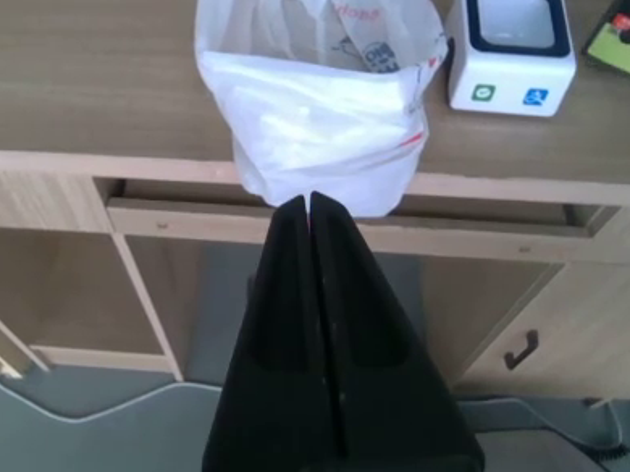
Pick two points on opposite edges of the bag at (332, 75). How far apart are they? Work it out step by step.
True span ≈ 16.2 cm
Opposite edges: (202, 75), (433, 75)
Apparent span = 433 − 202 = 231 px
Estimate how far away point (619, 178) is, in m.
0.434
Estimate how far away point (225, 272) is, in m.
1.156
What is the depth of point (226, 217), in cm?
52.1
